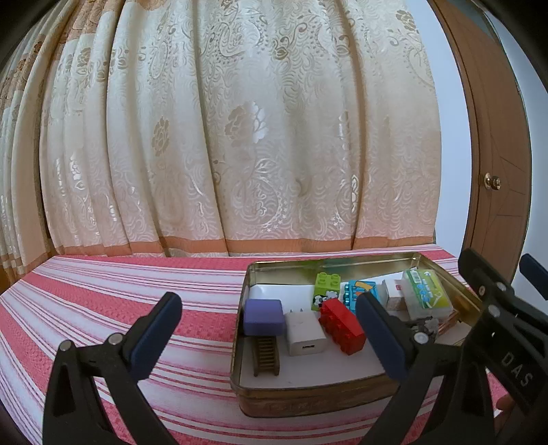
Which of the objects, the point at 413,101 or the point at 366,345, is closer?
the point at 366,345

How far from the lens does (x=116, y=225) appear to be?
40.3cm

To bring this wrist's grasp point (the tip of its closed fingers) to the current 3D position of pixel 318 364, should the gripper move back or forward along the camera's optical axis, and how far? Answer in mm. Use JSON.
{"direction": "forward", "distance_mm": 40}

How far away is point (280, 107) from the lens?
1.081ft

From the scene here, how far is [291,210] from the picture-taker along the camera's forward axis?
1.335ft

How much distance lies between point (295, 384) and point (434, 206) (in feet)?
1.647

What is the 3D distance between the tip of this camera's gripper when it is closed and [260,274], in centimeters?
16.7

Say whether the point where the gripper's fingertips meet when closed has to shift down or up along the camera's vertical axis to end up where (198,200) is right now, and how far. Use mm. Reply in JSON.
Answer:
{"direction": "up", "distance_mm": 100}

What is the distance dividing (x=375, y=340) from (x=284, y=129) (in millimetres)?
359

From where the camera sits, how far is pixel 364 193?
1.255 ft

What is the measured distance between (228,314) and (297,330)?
0.107 metres

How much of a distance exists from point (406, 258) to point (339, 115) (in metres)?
0.283

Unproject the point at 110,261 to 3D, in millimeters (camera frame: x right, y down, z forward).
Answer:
(-390, 68, 406)

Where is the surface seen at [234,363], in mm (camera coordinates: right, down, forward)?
(-26, 101, 140)

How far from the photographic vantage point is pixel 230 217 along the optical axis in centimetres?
42.0

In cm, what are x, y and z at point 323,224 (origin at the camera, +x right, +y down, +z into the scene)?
(11.4, -2.0, 42.4)

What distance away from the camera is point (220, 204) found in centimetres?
41.4

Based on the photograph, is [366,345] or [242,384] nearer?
[242,384]

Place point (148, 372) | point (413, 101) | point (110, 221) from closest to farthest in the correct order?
point (148, 372) < point (413, 101) < point (110, 221)

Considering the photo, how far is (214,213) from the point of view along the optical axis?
405mm

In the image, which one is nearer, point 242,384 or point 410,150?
point 242,384

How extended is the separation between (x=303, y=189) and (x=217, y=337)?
1.023ft

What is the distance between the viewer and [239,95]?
1.055 feet

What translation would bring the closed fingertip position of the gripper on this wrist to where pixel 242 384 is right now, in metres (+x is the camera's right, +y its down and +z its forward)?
(-0.022, 0.097, 0.018)

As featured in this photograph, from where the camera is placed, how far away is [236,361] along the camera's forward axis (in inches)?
5.86

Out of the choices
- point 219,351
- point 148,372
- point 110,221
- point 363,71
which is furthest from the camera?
point 110,221

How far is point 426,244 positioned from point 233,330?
51.6cm
